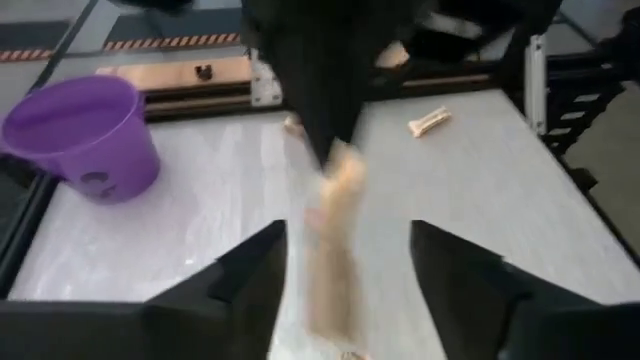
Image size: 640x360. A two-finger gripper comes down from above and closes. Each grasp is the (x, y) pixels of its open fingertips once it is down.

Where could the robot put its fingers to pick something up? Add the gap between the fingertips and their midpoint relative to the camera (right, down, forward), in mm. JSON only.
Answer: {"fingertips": [[422, 116], [437, 132]], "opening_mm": 42, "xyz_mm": [170, -94, 514]}

